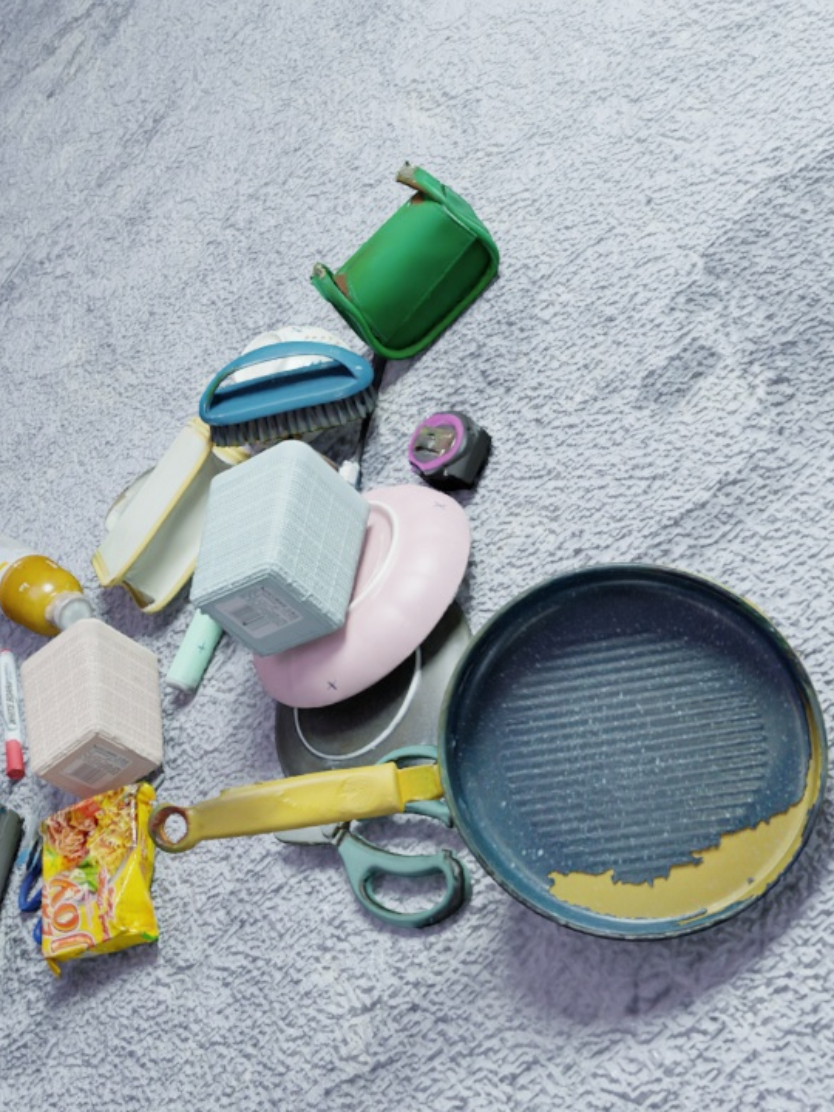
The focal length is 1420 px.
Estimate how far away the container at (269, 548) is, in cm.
97.0
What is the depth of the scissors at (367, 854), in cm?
92.1
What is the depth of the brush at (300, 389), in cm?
111.7
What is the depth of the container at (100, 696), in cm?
113.6
